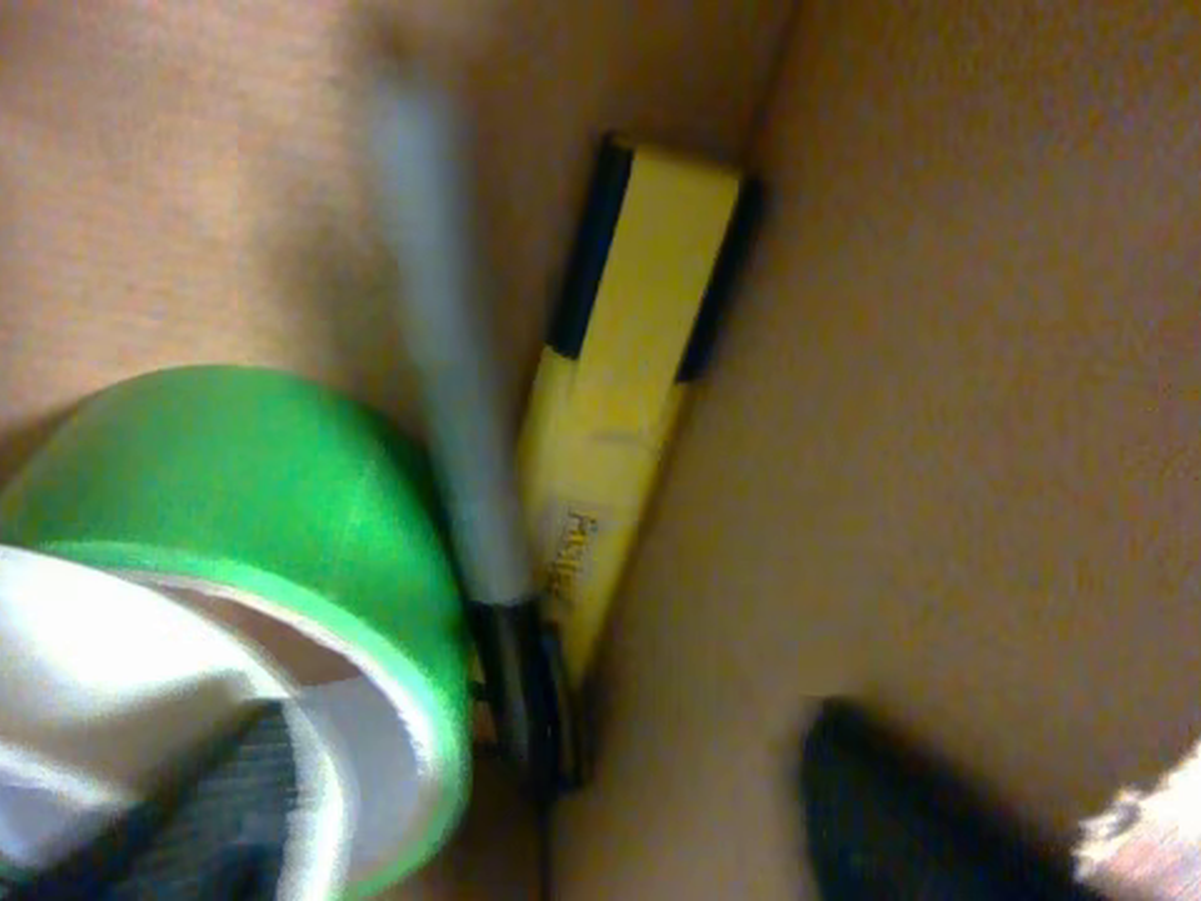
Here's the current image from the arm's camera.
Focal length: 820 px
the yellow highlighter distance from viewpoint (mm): 114
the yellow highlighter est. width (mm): 24
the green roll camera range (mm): 110
